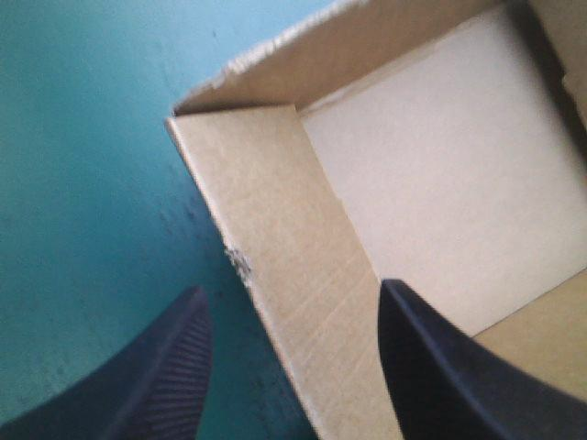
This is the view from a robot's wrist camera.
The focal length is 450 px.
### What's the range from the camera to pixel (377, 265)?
~0.296 meters

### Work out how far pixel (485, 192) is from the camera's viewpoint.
~0.306 meters

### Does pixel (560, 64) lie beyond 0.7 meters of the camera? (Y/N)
N

